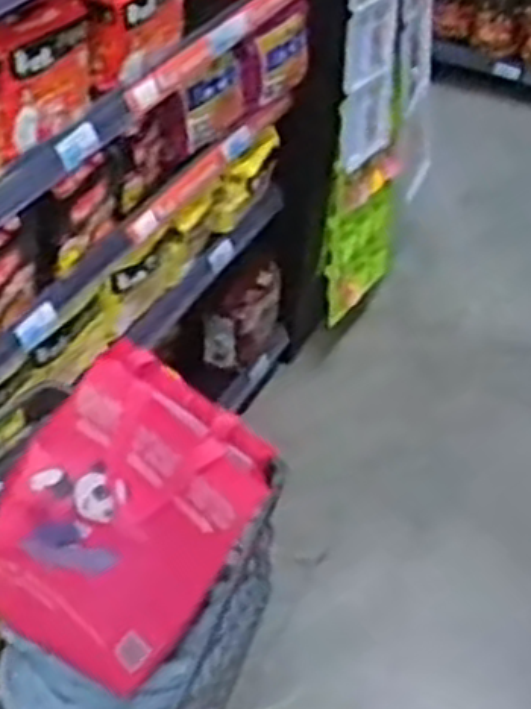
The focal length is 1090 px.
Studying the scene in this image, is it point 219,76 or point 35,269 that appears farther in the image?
point 219,76

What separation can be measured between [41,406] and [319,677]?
0.90 meters

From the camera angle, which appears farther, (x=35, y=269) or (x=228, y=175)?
(x=228, y=175)

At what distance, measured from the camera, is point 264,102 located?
1.99m

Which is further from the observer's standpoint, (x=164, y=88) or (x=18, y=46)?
(x=164, y=88)

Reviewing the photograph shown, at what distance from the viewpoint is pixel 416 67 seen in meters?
2.57

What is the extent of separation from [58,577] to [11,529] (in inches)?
3.17

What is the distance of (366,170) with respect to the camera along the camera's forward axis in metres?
2.41

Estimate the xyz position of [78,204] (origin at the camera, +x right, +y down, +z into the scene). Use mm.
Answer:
(-268, -214, 1569)

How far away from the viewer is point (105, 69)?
4.997 feet

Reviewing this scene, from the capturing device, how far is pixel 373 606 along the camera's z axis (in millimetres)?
2131

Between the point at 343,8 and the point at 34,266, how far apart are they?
2.952ft

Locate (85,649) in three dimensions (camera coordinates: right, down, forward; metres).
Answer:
(-0.214, 0.350, 1.279)

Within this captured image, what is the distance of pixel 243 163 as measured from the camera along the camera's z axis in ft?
6.79

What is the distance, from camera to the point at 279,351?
98.24 inches

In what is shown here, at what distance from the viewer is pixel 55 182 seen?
1491 millimetres

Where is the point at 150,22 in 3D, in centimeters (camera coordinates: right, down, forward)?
(-16.0, -46.2, 154.3)

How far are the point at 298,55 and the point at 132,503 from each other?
111.6cm

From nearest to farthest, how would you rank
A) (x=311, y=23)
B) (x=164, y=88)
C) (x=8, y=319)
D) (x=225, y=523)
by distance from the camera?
(x=225, y=523), (x=8, y=319), (x=164, y=88), (x=311, y=23)

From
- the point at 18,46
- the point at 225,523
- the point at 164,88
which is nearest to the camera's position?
the point at 225,523

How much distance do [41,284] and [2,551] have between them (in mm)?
426

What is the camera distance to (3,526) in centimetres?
128.5

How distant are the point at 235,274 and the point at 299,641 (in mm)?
781
